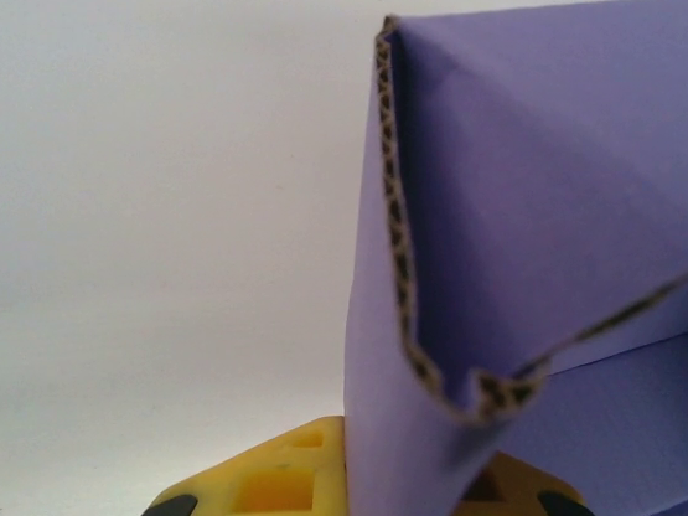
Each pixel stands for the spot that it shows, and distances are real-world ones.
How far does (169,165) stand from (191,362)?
117 mm

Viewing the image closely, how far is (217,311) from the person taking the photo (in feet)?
0.870

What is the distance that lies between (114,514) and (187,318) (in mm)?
96

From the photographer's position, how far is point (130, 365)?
0.245m

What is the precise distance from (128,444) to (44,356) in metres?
0.060

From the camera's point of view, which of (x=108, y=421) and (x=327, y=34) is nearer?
(x=108, y=421)

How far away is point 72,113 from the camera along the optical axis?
0.284 m

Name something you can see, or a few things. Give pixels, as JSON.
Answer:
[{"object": "paper box", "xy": [553, 186]}]

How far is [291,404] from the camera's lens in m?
0.258

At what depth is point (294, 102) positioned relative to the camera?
0.328 metres

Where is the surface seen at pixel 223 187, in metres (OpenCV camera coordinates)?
(-0.072, -0.042, 0.293)

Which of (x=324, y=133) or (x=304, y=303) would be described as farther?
(x=324, y=133)

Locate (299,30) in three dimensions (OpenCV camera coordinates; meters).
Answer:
(-0.032, -0.164, 0.351)

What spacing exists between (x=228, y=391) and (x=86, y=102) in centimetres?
19.0

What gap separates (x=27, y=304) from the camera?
0.243m

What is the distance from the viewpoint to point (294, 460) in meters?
0.072

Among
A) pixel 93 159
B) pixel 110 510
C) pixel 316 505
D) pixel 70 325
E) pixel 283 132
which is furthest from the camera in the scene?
pixel 283 132

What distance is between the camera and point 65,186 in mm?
268
